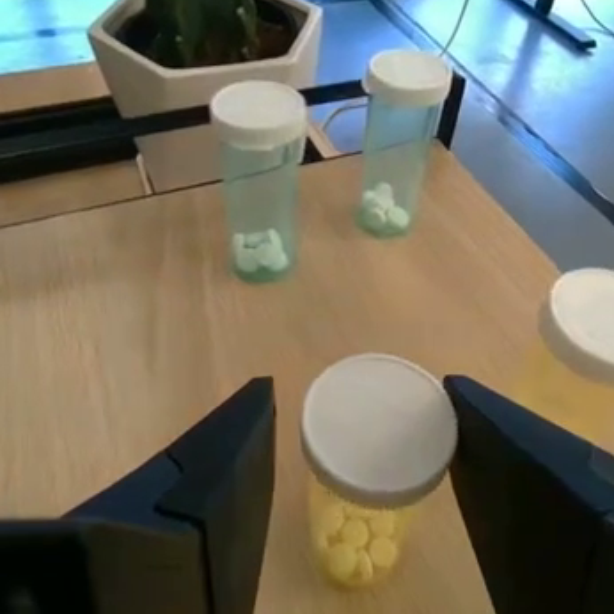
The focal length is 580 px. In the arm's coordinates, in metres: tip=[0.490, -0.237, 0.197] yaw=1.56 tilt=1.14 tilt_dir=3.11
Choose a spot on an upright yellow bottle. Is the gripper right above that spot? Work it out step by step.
Upright yellow bottle: at (375, 469)
Going straight down, the gripper lands at: (369, 398)
Offset right in the image ≈ -0.002 m
Offset up in the image ≈ -0.020 m
Image right, in the arm's axes = (cos(yaw), sin(yaw)) = (cos(1.56), sin(1.56)) = (0.011, 1.000)
Image up, in the arm's axes = (-sin(yaw), cos(yaw)) = (-1.000, 0.011)
Move = offset right × image right + offset up × image up = -0.002 × (0.011, 1.000) + (-0.020) × (-1.000, 0.011) = (0.020, -0.002) m
New position = tip + move = (0.490, -0.237) + (0.020, -0.002) = (0.510, -0.239) m
Length of the move = √(0.020² + (-0.002)²) = 0.02010 m
Lined up (within 0.02 m)? 0.02010 ≥ 0.02, so no
